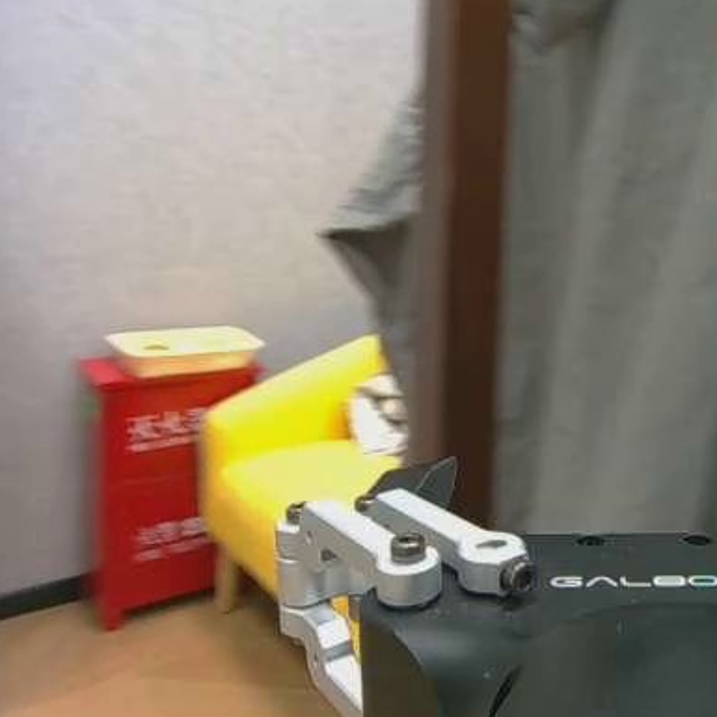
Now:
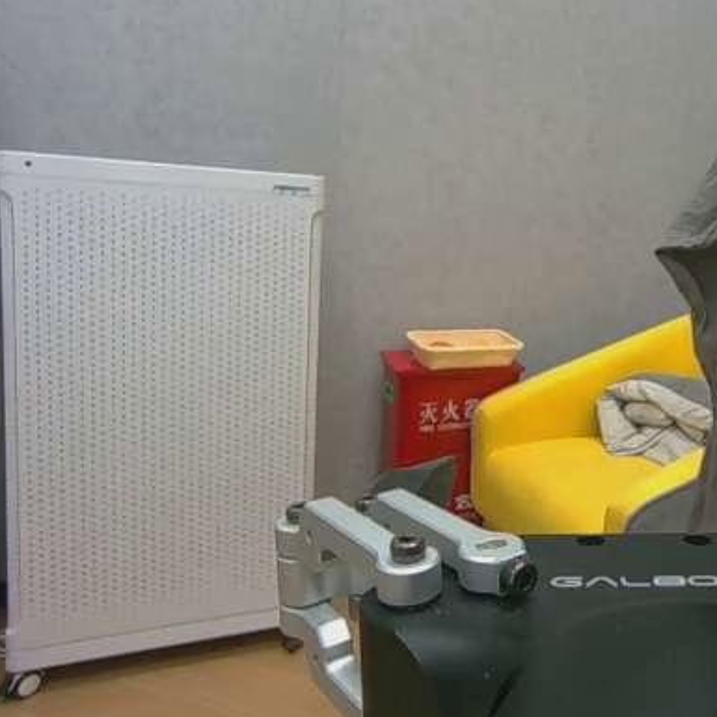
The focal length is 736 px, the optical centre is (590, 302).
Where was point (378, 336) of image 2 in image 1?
[71, 343]
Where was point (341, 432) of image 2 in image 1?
[27, 461]
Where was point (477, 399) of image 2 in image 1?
[203, 408]
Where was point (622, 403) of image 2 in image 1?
[377, 400]
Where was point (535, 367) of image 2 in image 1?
[275, 367]
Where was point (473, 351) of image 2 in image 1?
[199, 353]
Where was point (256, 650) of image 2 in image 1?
out of view
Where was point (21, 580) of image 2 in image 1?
out of view
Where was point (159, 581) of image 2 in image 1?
out of view
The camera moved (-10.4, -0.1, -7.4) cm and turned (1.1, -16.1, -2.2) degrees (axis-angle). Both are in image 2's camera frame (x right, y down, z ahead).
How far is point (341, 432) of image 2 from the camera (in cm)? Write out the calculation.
Same point in image 1: (27, 461)
Lens distortion: too large to triangulate
Estimated depth ≈ 201.1 cm
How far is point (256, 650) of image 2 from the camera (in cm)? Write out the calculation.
Same point in image 1: out of view, so can't triangulate
Estimated depth ≈ 167.5 cm
